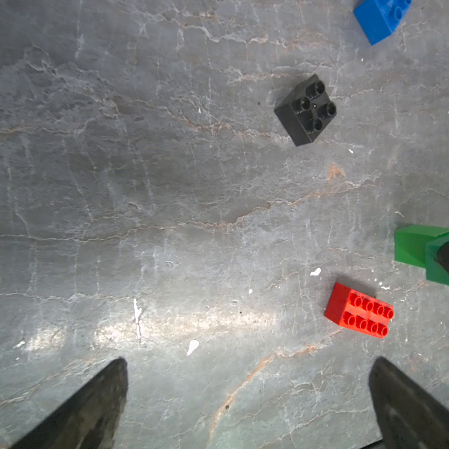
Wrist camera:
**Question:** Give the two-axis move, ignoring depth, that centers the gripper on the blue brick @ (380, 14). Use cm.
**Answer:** 10.4 cm to the right, then 13.8 cm up

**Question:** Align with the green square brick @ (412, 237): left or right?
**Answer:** right

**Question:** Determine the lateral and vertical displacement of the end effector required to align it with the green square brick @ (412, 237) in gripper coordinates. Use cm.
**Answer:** 15.9 cm to the right, then 2.9 cm down

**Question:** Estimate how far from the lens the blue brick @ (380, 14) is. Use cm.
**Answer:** around 19.5 cm

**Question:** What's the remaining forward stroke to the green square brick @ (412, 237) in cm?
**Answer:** around 14.7 cm

